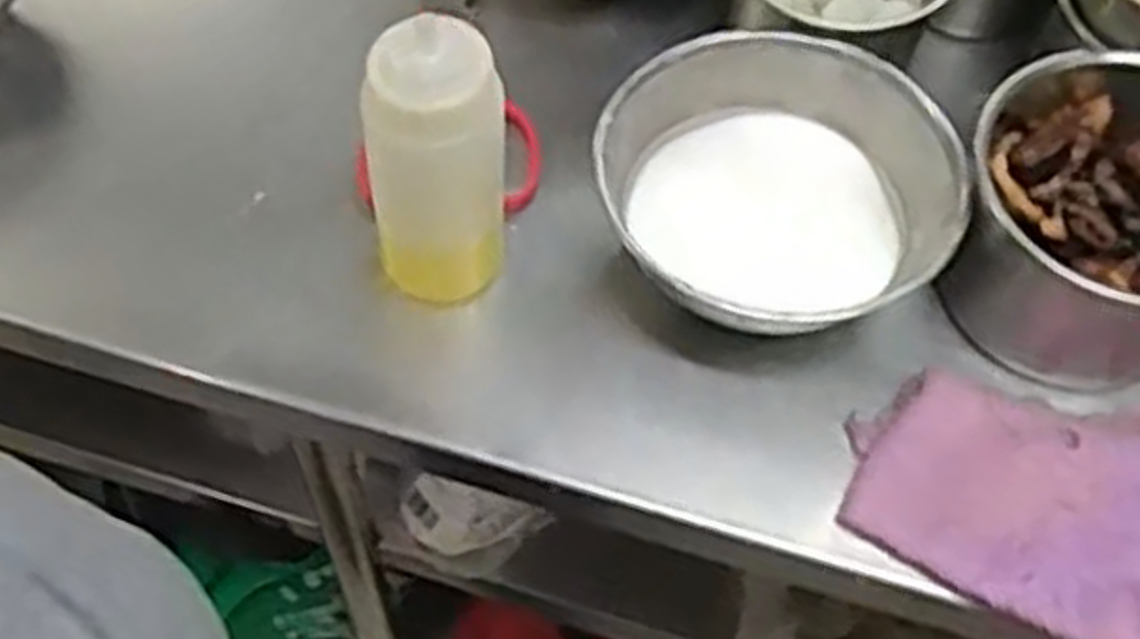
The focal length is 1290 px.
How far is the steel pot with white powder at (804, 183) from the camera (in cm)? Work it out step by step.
Edges: (595, 183), (971, 183)
Physical size ≈ 19.2 cm
Size in pixels = 971 − 595 = 376 px
Depth = focal length × physical size / size in pixels = 1290 × 19.2 / 376 = 65.9 cm
